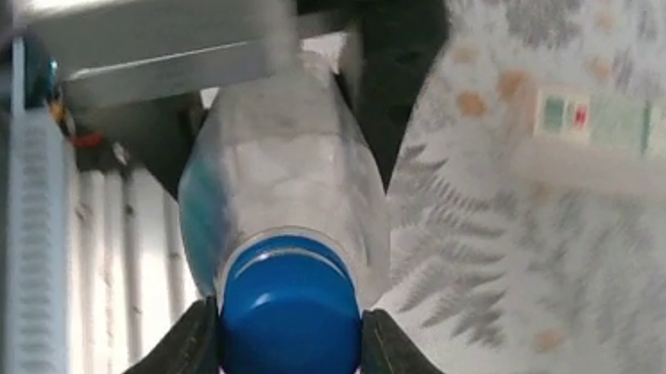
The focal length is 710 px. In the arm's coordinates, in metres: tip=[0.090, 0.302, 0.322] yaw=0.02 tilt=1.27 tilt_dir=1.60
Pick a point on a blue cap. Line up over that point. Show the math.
Blue cap: pixel (290, 326)
Going straight down, the gripper lands at: (294, 320)
Gap right in the image ≈ 0.000 m
Gap up in the image ≈ -0.007 m
Image right, in the arm's axes = (cos(yaw), sin(yaw)) = (cos(0.02), sin(0.02)) = (1.000, 0.020)
Image up, in the arm's axes = (-sin(yaw), cos(yaw)) = (-0.020, 1.000)
Move = gap right × image right + gap up × image up = 0.000 × (1.000, 0.020) + (-0.007) × (-0.020, 1.000) = (0.000, -0.007) m
Goal = tip + move = (0.090, 0.302) + (0.000, -0.007) = (0.090, 0.295) m
Distance to move = √(0.000² + (-0.007)²) = 0.007 m
Lined up before the move (within 0.02 m)? 0.007 < 0.02, so yes
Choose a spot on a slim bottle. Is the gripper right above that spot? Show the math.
Slim bottle: pixel (622, 133)
Going straight down, the gripper lands at: (294, 320)
Gap right in the image ≈ 0.199 m
Gap up in the image ≈ 0.194 m
Image right, in the arm's axes = (cos(yaw), sin(yaw)) = (cos(0.02), sin(0.02)) = (1.000, 0.020)
Image up, in the arm's axes = (-sin(yaw), cos(yaw)) = (-0.020, 1.000)
Move = gap right × image right + gap up × image up = 0.199 × (1.000, 0.020) + 0.194 × (-0.020, 1.000) = (0.195, 0.198) m
Goal = tip + move = (0.090, 0.302) + (0.195, 0.198) = (0.285, 0.500) m
Distance to move = √(0.195² + 0.198²) = 0.278 m
Lined up (within 0.02 m)? 0.278 ≥ 0.02, so no
